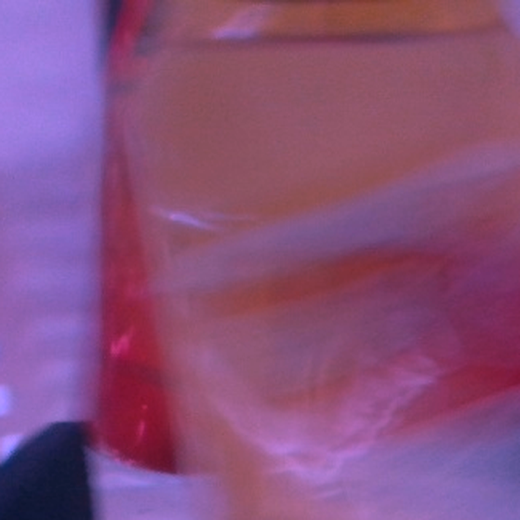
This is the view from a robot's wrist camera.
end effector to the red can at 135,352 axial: 4.0 inches.
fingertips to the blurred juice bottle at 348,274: 4.4 inches.
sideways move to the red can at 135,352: 2.2 inches left.
